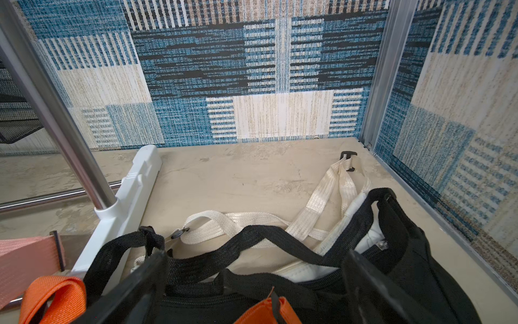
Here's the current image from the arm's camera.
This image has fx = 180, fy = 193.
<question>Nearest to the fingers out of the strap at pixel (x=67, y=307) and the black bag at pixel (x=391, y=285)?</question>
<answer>The black bag, it's closer.</answer>
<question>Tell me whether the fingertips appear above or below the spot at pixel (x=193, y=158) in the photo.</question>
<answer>The fingertips appear below the spot at pixel (x=193, y=158) in the photo.</answer>
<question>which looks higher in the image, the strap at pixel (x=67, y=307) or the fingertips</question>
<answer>In the image, the fingertips appear higher than the strap at pixel (x=67, y=307).</answer>
